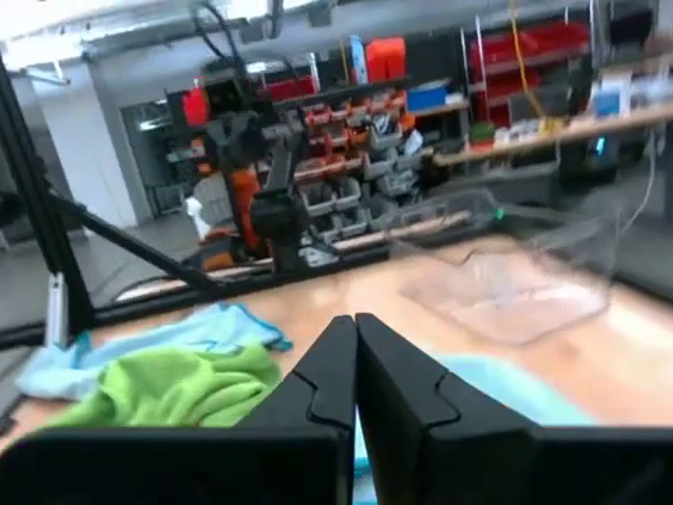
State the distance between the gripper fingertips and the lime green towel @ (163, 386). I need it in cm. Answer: From the end effector fingertips to the lime green towel @ (163, 386) it is 38.5 centimeters.
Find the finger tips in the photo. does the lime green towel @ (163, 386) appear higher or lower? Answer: In the photo, the lime green towel @ (163, 386) appears lower than the finger tips.
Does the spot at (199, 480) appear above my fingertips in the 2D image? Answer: No.
